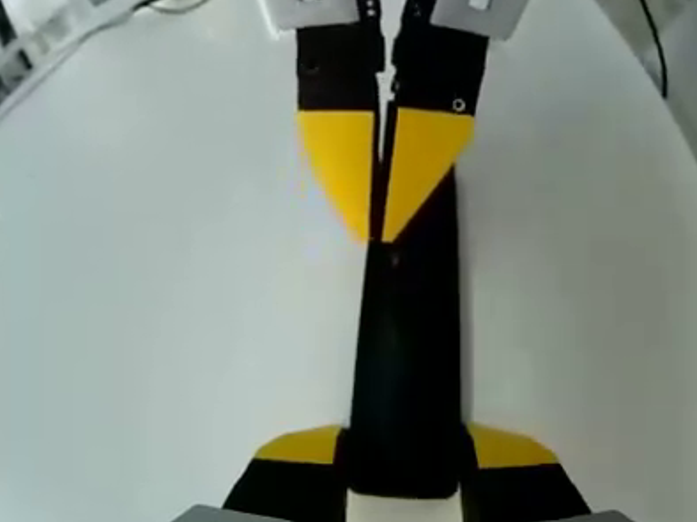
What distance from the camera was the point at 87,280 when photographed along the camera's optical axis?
0.196m

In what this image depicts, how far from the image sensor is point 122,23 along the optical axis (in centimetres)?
50.0

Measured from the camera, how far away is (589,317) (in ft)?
0.442

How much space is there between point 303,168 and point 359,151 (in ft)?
0.369

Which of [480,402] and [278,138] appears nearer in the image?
[480,402]

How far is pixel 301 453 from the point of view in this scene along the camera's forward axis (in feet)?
0.288

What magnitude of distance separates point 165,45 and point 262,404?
0.427 meters

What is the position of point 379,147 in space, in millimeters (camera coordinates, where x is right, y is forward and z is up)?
(8, 104, 32)

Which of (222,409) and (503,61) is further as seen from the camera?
(503,61)

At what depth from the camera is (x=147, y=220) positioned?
0.687ft

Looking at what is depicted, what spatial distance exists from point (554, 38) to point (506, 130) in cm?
15.2

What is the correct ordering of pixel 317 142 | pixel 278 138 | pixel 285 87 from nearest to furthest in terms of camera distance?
1. pixel 317 142
2. pixel 278 138
3. pixel 285 87

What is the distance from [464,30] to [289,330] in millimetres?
130

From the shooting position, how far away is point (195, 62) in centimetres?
31.0

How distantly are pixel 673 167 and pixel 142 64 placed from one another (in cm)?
51.0

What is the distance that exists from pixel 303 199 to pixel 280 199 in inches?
0.51

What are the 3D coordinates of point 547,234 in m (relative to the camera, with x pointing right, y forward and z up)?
(0.092, 0.158, 0.012)

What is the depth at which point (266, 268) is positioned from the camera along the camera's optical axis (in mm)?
176

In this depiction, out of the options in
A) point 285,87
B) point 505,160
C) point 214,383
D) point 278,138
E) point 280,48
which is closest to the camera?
point 214,383

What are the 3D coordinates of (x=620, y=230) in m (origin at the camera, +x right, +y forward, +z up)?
(0.133, 0.150, 0.013)

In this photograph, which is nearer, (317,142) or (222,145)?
(317,142)

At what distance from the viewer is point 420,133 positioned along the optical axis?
9.4 centimetres

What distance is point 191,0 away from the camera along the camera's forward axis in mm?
456
